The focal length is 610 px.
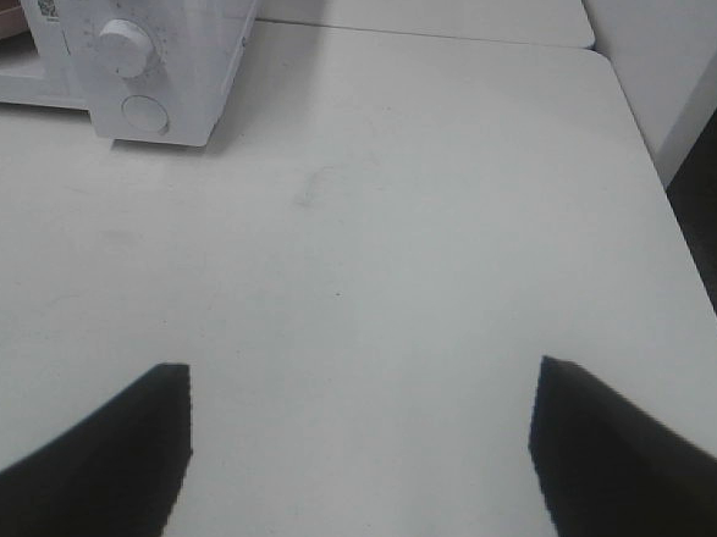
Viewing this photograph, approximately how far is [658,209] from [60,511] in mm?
554

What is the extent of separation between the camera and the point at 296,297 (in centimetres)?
44.4

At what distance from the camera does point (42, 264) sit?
0.45m

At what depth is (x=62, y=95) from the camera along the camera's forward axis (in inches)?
19.22

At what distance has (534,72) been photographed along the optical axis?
65.8 centimetres

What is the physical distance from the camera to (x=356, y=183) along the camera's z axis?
527mm

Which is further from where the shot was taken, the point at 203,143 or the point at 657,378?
the point at 203,143

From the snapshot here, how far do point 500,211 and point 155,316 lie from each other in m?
0.29

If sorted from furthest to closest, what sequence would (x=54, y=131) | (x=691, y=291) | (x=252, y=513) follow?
(x=54, y=131)
(x=691, y=291)
(x=252, y=513)

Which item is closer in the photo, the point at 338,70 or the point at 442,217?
the point at 442,217

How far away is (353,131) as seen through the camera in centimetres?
57.3

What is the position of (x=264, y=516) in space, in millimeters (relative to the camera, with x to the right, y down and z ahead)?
(-52, 138, 348)

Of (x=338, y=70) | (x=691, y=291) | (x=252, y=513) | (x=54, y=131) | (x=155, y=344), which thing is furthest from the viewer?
(x=338, y=70)

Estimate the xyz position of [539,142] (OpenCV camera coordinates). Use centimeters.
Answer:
(17.3, -12.1, 58.1)

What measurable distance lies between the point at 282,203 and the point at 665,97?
0.38m

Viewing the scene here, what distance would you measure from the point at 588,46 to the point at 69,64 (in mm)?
551

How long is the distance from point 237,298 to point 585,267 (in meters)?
0.27

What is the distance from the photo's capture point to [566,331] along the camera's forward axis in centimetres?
44.0

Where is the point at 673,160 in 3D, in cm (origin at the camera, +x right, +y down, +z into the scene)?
(31.0, -10.7, 59.9)

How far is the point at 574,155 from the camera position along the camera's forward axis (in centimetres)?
57.1

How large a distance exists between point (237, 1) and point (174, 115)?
0.506 ft

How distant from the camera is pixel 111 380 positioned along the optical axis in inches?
15.53

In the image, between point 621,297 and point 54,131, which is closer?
point 621,297
